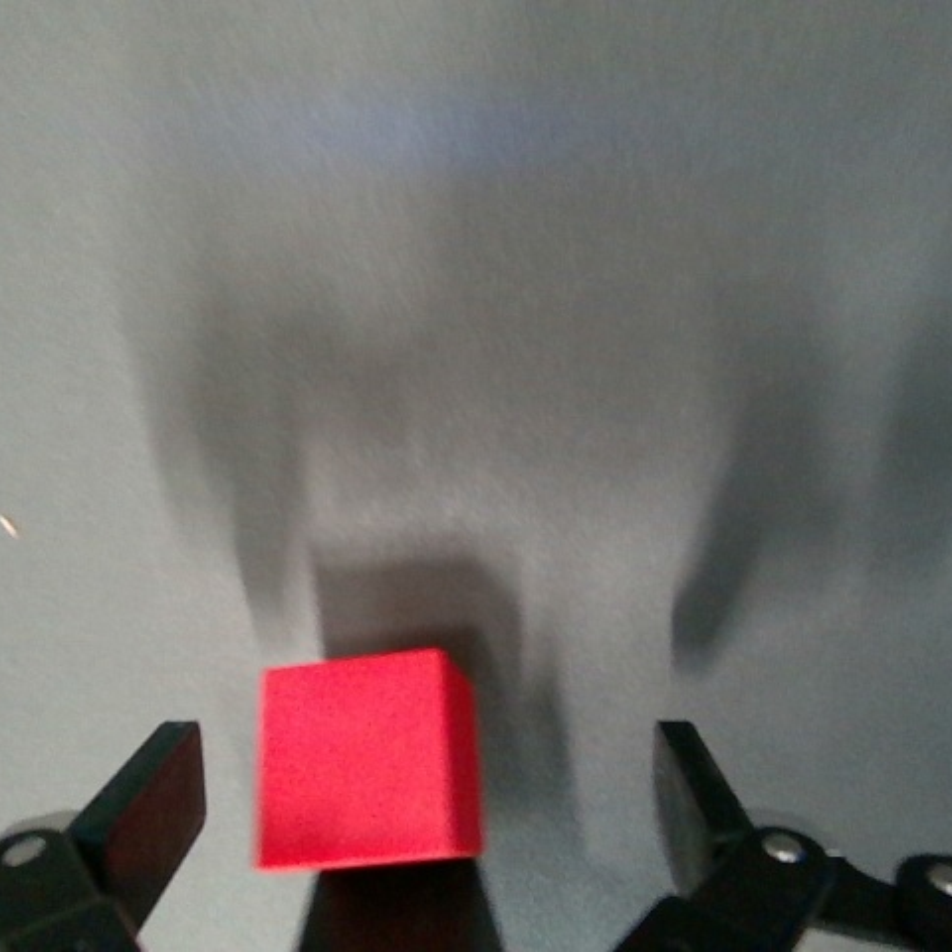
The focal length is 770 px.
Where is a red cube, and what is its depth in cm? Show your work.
Pixel: (367, 758)
Opposite edges: (256, 768), (477, 752)
Size in pixels = sqrt((477 - 256)^2 + (768 - 752)^2) = 222 px
Actual size ≈ 4.3 cm
Depth = focal length * actual size / size in pixels = 770 * 4.3 / 222 = 14.9 cm
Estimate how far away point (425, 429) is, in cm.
14.4
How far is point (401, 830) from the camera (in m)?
0.13
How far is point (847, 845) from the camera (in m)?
0.18
